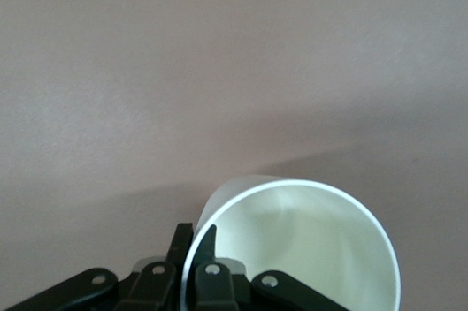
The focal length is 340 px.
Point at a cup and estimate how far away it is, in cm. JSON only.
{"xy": [304, 229], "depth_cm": 19.5}
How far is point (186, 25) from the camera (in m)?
0.268
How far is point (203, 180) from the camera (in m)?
0.269
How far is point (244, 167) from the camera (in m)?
0.270
